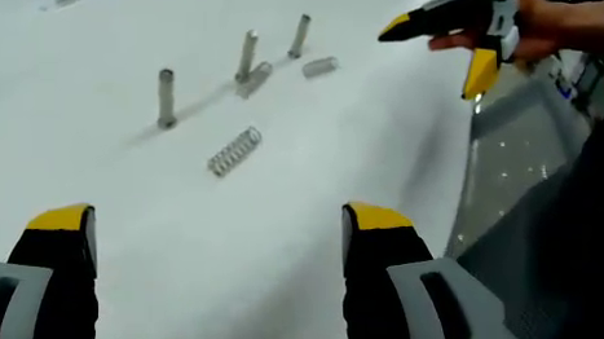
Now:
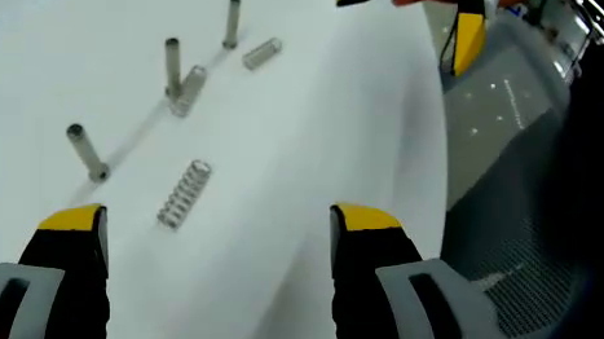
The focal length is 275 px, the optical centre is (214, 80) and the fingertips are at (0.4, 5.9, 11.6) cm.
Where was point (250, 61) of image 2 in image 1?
[308, 70]
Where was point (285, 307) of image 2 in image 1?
[300, 281]
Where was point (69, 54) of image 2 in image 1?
[155, 31]
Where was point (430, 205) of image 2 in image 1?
[437, 218]
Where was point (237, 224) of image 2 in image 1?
[271, 188]
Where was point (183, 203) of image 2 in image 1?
[230, 160]
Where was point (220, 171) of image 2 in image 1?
[266, 145]
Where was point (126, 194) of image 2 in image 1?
[184, 143]
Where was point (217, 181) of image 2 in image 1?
[262, 152]
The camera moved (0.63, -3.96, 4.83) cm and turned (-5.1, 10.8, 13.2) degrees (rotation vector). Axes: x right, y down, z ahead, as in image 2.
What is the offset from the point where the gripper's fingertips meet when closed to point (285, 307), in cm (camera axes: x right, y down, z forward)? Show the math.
In image 1: (300, 281)
Lens distortion: too large to triangulate
Estimated depth ~ 12.6 cm
Right of the camera ~ 4.5 cm
Down from the camera ~ 14.4 cm
From the fingertips = (right, down, depth) - fingertips = (4.5, 14.4, 12.6) - (0.4, 5.9, 11.6) = (4.1, 8.5, 1.0) cm
Would closing now pinch that exact spot? no
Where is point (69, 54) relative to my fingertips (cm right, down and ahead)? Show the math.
In image 1: (155, 31)
Lens distortion: large, but it mostly cancels out here
With the camera's turn undone = (155, 31) rotated by (5.1, -10.8, -13.2) degrees = (83, 24)
Shift in y = 24 - 54 = -30 px
Pixels from centre = 24 - 80 = -56 px
Depth = (focal length * move down - pixels from centre * move ahead) / shift = (275 * (-3.96) - (-56) * 4.83) / (-30) = (-1089 - (-270.48)) / (-30) = -818.52 / (-30) = 27.3 cm
Right of the camera ~ -16.0 cm
Down from the camera ~ -2.8 cm
From the fingertips = (right, down, depth) - fingertips = (-16.0, -2.8, 27.3) - (0.4, 5.9, 11.6) = (-16.4, -8.7, 15.7) cm
Would closing now pinch that exact spot? no
